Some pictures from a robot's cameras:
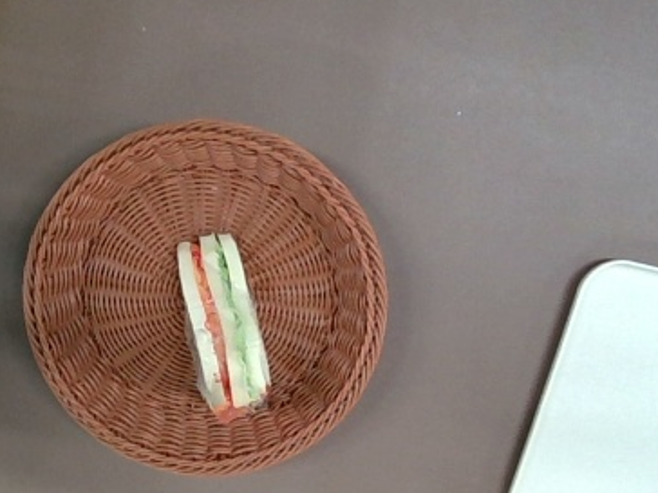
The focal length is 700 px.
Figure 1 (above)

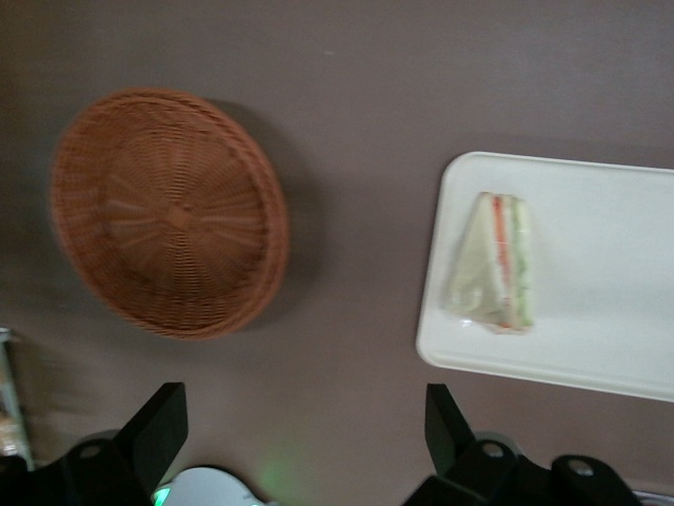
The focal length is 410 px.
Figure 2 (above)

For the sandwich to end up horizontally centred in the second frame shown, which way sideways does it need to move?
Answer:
left
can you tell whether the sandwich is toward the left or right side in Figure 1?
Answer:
left
